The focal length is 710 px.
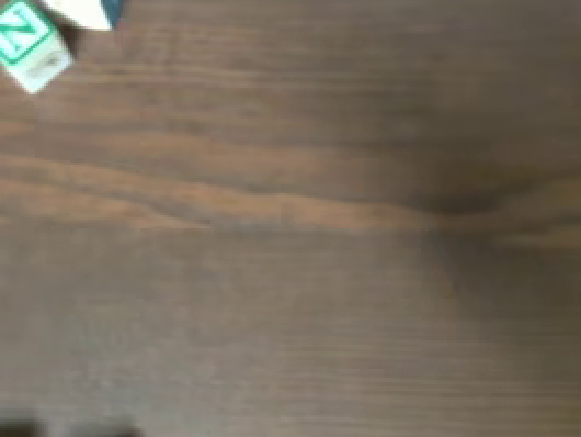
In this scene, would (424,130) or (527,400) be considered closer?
(527,400)

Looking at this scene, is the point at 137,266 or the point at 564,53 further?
the point at 564,53

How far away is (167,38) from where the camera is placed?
1.270ft

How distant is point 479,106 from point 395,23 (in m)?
0.064

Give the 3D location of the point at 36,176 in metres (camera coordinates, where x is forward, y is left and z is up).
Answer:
(0.365, 0.131, 0.021)

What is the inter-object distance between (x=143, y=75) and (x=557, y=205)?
22.3cm

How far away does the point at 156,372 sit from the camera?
0.337 m

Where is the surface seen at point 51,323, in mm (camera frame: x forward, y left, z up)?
(344, 117, -52)

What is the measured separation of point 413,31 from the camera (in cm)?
38.7

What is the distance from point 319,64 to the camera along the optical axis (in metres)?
0.382

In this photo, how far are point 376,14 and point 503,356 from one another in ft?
0.626

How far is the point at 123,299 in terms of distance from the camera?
1.139 feet

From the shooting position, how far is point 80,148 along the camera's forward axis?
1.213 ft

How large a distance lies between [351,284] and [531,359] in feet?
0.303

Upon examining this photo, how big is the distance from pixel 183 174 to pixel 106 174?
0.130 feet

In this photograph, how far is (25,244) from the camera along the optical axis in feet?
1.165

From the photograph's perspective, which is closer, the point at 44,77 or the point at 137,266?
the point at 137,266

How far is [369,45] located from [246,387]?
0.190 m

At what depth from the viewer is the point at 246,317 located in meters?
0.344

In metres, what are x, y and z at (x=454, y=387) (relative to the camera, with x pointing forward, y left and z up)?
(0.334, -0.078, -0.080)

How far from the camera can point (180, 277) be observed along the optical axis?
0.350 meters
